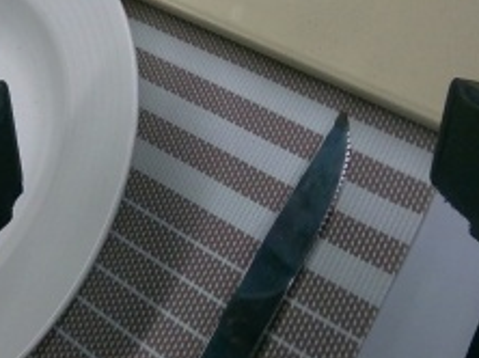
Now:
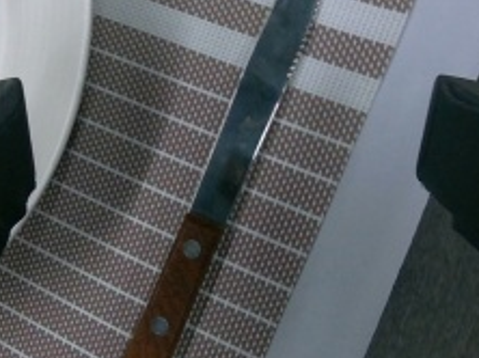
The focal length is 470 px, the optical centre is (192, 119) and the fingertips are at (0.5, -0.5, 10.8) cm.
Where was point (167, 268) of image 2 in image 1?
out of view
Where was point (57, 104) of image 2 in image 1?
[81, 245]
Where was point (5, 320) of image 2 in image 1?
out of view
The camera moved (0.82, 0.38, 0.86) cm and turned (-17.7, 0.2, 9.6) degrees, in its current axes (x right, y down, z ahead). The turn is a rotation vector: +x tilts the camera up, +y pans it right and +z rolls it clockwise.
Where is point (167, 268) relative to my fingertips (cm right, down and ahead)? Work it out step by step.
Same point in image 1: out of view, so can't triangulate
Depth by eye ~ 15.9 cm
Right of the camera = (x - centre x) * depth / focal length = (167 - 192) * 15.9 / 470 = -0.8 cm
Down from the camera = (y - centre y) * depth / focal length = (268 - 119) * 15.9 / 470 = 5.0 cm
From the fingertips = (right, down, depth) - fingertips = (-0.8, 5.0, 15.9) - (0.5, -0.5, 10.8) = (-1.3, 5.5, 5.1) cm
Between the fingers? no
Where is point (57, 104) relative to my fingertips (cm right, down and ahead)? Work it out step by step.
Same point in image 1: (81, 245)
Lens distortion: small
Without the rotation = (81, 245) rotated by (17.7, -0.2, -9.6) degrees = (93, 114)
Disparity in x = 93 - 57 = 36 px
Pixels from centre = 93 - 192 = -99 px
Depth = (focal length * move right - pixels from centre * move ahead) / disparity = (470 * 0.82 - (-99) * 0.86) / 36 = (385.4 - (-85.14)) / 36 = 470.54 / 36 = 13.1 cm
Right of the camera = (x - centre x) * depth / focal length = (57 - 192) * 13.1 / 470 = -3.8 cm
Down from the camera = (y - centre y) * depth / focal length = (104 - 119) * 13.1 / 470 = -0.4 cm
From the fingertips = (right, down, depth) - fingertips = (-3.8, -0.4, 13.1) - (0.5, -0.5, 10.8) = (-4.3, 0.1, 2.3) cm
Between the fingers? no
